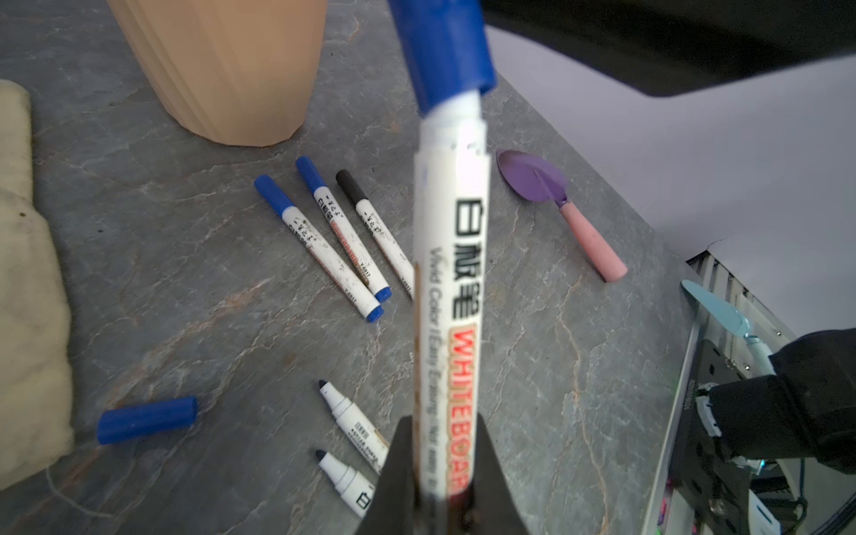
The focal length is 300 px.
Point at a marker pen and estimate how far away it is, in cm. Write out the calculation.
Pixel: (281, 203)
Endpoints: (259, 176), (378, 317)
Apparent span = sqrt((378 - 259)**2 + (317 - 176)**2) = 185 px
True span ~ 13.7 cm
Distance = focal length * true span / apparent span = 300 * 13.7 / 185 = 22.2 cm
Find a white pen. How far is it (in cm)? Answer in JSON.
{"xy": [388, 244], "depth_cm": 24.6}
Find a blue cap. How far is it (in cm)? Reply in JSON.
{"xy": [129, 422], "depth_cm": 14.0}
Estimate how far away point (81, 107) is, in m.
0.216
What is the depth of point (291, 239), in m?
0.229
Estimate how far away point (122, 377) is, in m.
0.155
